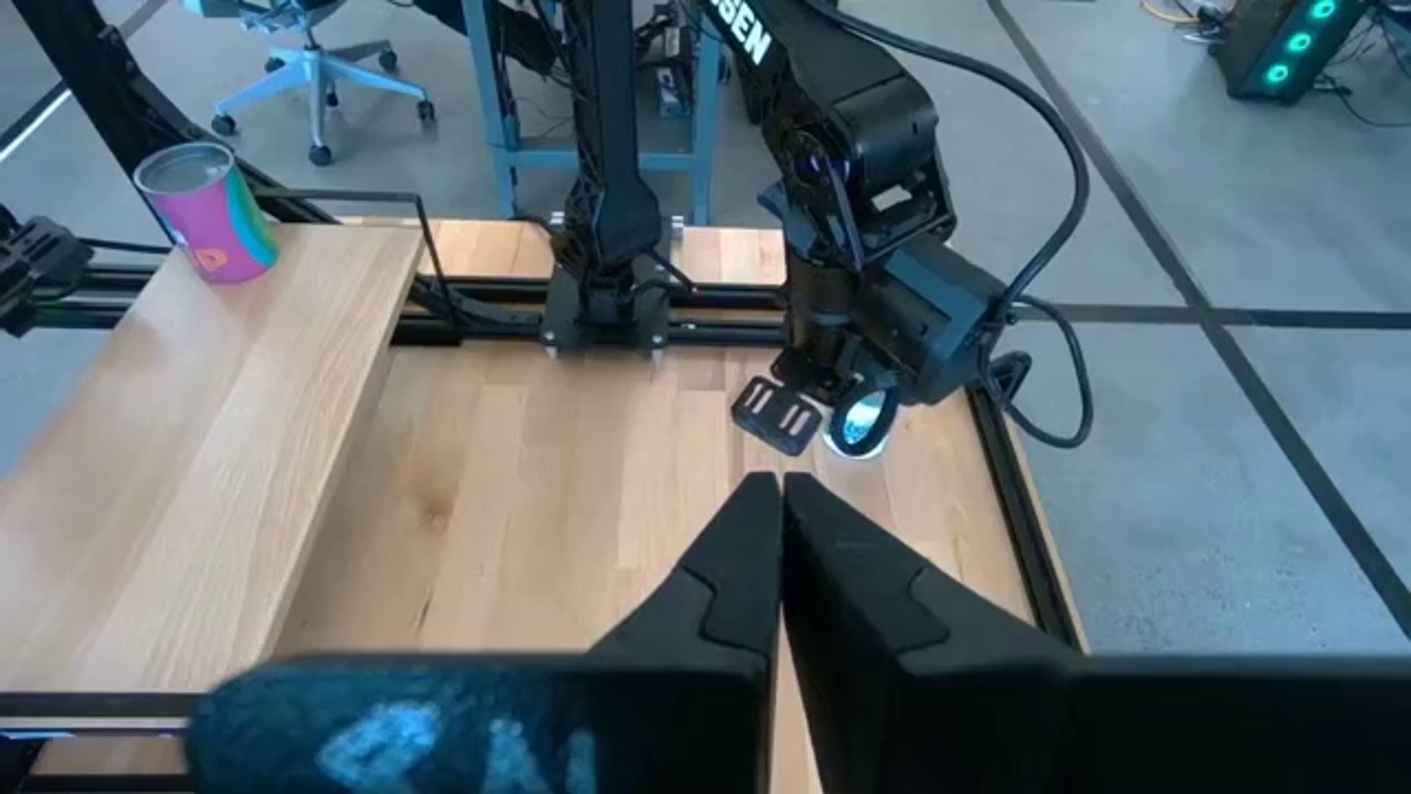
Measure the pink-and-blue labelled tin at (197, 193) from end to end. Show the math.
Actual span: about 10.7 cm
Edge pixels: (172, 146), (242, 278)
Span in pixels = sqrt((242 - 172)^2 + (278 - 146)^2) = 149 px
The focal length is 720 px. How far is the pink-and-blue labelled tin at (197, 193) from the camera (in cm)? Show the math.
Distance = focal length * actual span / span in pixels = 720 * 10.7 / 149 = 51.7 cm
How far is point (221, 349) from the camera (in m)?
0.517
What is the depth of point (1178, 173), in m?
2.573
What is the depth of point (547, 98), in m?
2.110
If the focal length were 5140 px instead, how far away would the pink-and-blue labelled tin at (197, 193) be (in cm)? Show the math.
Distance = focal length * actual span / span in pixels = 5140 * 10.7 / 149 = 369.1 cm
